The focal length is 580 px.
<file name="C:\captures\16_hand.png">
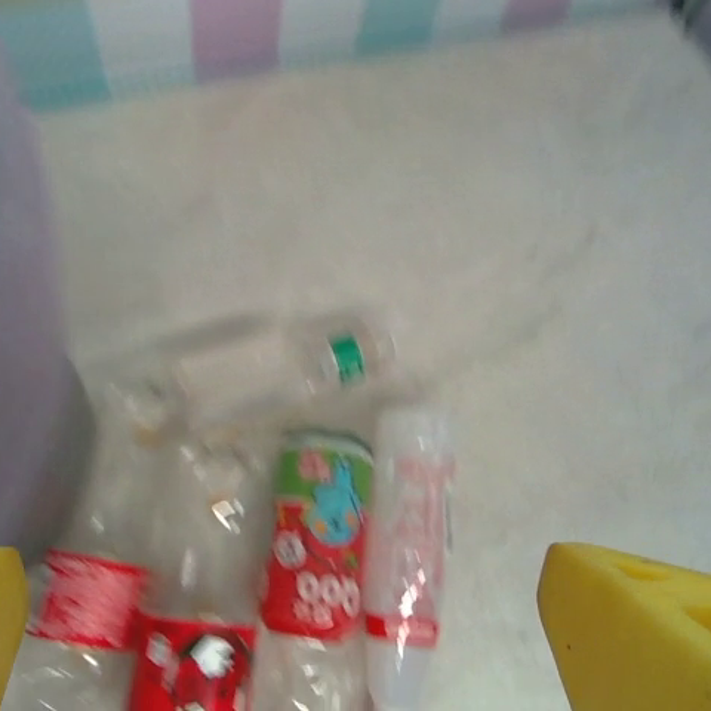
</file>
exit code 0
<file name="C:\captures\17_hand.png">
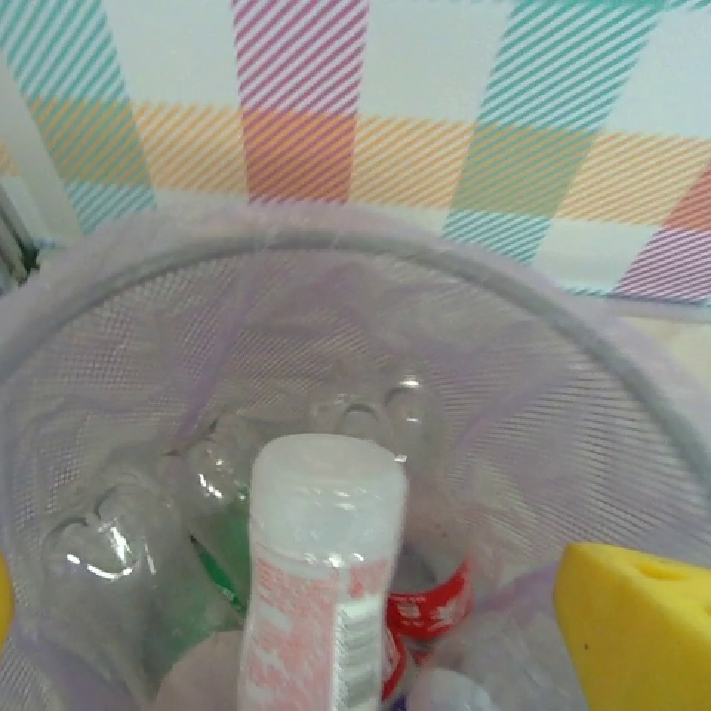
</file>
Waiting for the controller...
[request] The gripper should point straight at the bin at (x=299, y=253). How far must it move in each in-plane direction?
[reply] right 0.8 cm, then up 0.9 cm
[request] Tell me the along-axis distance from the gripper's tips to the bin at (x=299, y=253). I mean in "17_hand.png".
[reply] around 15.2 cm
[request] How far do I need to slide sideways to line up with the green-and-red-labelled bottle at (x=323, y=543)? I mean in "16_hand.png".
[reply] right 2.7 cm
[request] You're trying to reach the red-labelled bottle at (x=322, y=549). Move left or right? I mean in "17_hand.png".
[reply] right
